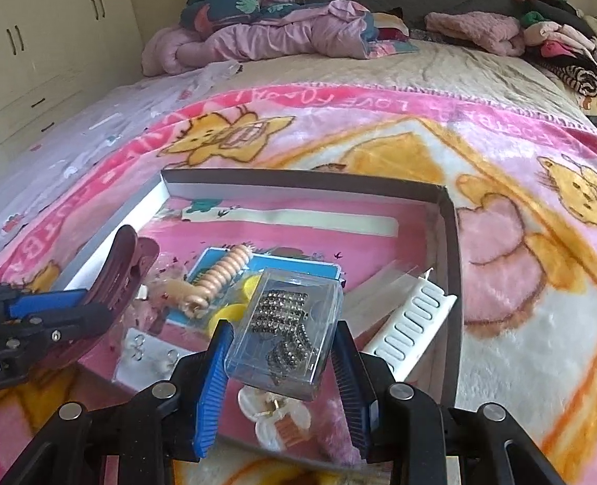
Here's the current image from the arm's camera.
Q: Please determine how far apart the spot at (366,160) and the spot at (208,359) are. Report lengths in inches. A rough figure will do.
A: Around 13 inches, point to point.
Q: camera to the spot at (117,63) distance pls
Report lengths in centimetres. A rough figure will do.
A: Approximately 206 centimetres.
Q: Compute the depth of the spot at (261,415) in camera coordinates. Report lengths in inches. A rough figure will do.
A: The depth is 6 inches.
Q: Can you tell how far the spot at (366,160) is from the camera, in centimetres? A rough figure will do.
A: Estimated at 37 centimetres.
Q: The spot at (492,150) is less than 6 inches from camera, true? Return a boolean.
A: False
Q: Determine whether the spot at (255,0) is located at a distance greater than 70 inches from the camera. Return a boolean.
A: False
